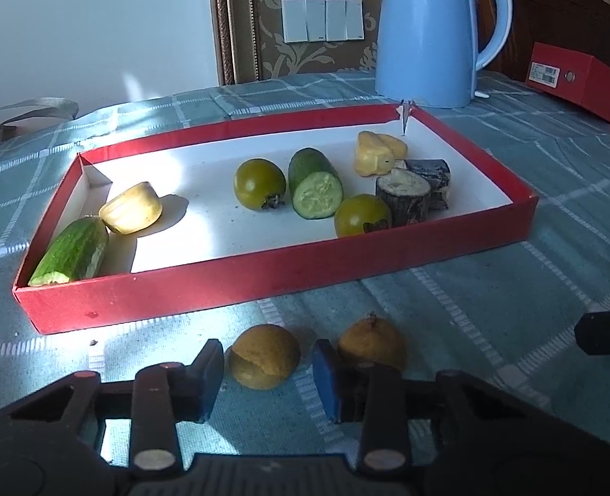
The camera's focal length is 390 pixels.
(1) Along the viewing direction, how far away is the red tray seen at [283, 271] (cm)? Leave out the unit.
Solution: 19.0
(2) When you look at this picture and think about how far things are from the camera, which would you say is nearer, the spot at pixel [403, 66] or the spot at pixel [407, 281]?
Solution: spot at pixel [407, 281]
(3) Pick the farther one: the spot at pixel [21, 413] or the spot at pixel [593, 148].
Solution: spot at pixel [593, 148]
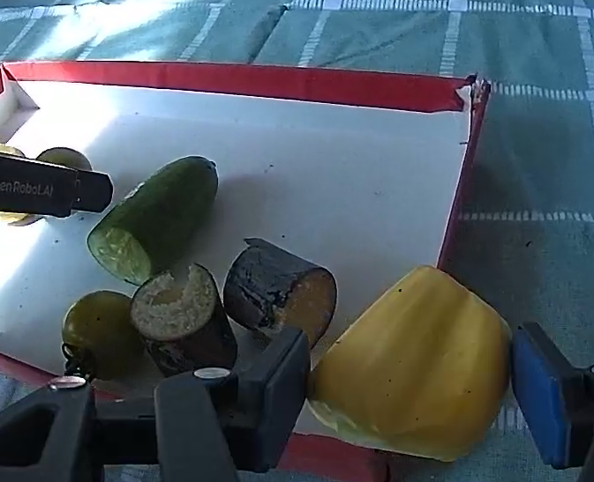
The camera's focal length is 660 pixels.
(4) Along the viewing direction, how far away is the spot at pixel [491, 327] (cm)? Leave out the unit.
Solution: 13.9
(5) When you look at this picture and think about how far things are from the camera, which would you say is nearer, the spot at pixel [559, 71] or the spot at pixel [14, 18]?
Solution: spot at pixel [559, 71]
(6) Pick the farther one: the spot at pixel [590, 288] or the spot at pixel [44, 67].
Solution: spot at pixel [44, 67]
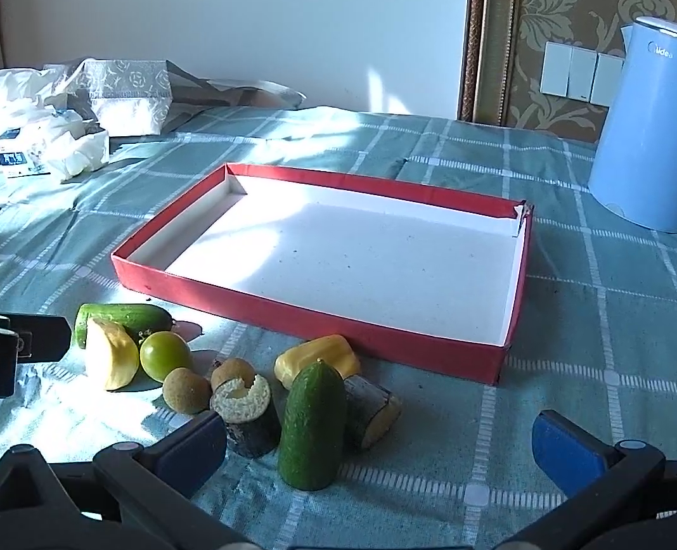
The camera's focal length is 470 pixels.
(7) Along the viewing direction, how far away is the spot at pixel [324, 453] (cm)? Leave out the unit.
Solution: 22.5
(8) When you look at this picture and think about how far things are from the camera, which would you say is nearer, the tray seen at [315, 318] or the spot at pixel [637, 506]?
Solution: spot at pixel [637, 506]
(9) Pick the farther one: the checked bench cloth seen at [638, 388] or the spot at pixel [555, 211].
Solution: spot at pixel [555, 211]
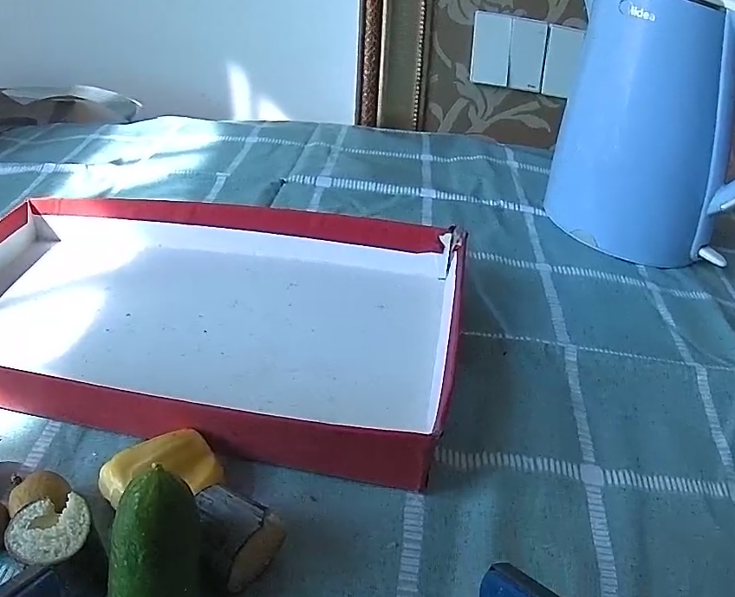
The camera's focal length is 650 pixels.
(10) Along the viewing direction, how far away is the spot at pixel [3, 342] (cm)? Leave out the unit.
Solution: 34.0
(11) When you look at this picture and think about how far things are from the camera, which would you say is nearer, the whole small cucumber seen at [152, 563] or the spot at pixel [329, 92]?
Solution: whole small cucumber seen at [152, 563]
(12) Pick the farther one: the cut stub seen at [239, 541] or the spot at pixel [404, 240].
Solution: spot at pixel [404, 240]
